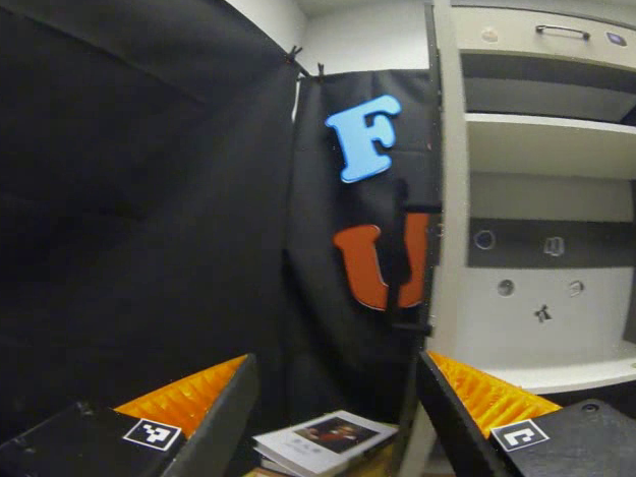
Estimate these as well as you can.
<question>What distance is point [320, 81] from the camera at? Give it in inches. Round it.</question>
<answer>It's 44 inches away.</answer>
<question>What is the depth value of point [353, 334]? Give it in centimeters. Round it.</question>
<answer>Close to 104 centimeters.</answer>
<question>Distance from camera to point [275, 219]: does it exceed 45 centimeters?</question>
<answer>yep</answer>
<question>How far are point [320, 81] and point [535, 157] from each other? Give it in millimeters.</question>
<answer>Best guess: 908 millimeters.</answer>
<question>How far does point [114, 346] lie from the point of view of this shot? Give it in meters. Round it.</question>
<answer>Maybe 0.62 meters.</answer>
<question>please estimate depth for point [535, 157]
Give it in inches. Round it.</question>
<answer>About 19 inches.</answer>
